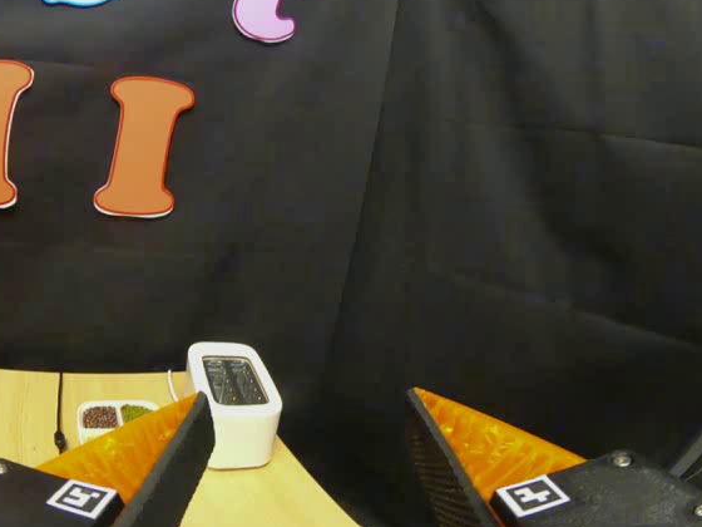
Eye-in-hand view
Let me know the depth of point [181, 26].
around 58.4 cm
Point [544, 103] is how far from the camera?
around 67.4 cm
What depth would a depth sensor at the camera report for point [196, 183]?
around 72.1 cm
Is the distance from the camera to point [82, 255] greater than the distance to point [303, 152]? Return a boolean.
false
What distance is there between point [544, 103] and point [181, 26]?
around 73.2 cm
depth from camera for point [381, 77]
around 91.7 cm
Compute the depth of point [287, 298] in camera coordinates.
around 93.2 cm
